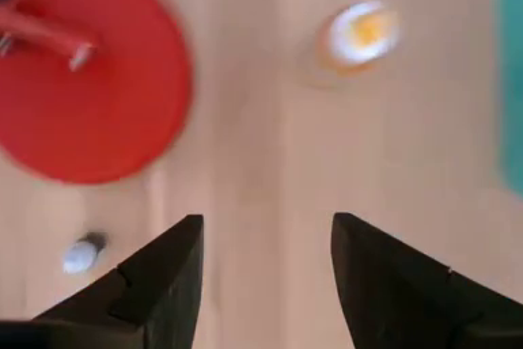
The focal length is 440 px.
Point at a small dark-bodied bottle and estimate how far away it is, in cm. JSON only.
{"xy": [80, 254], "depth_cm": 29.7}
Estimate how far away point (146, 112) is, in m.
0.28
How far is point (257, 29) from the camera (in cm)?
30.4
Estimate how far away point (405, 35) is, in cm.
30.5
